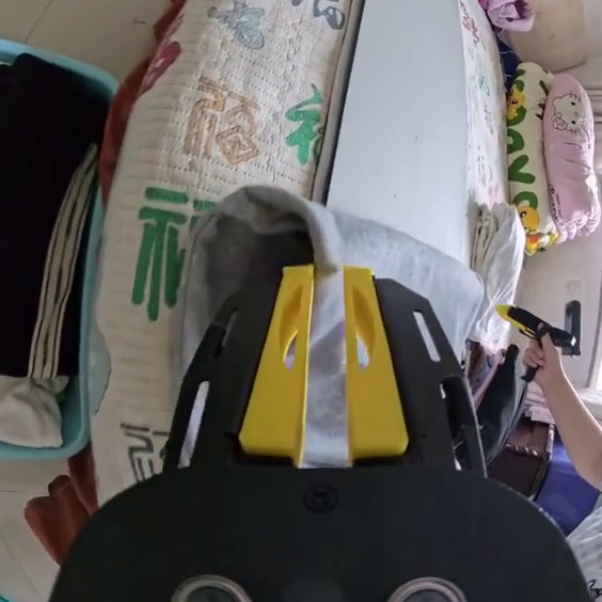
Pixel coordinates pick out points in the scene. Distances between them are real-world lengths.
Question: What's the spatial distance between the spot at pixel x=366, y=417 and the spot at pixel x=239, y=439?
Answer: 3.1 centimetres.

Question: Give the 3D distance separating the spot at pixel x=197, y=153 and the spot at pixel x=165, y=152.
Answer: 2.4 centimetres.

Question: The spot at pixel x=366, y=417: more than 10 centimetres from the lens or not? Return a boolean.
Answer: False

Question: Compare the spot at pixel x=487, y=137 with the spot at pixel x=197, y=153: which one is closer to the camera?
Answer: The spot at pixel x=197, y=153.

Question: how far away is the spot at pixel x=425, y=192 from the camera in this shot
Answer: 39.7 centimetres.

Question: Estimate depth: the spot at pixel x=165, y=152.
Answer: 18.6 centimetres.

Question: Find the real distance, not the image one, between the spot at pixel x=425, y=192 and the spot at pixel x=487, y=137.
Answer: 54.6 centimetres.

